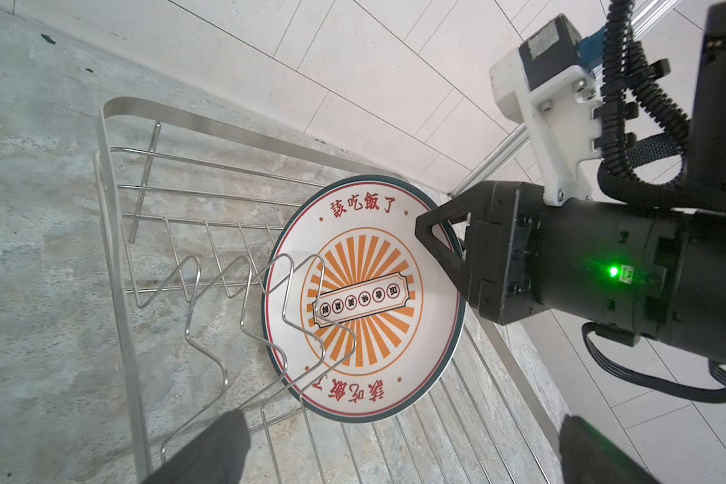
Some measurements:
<question>What distance separates the plate at (x=391, y=296) from the camera, in cm?</question>
<answer>27.6</answer>
<question>Tell me which way, left or right, the TCP should go for the plate at (x=391, y=296).</question>
<answer>left</answer>
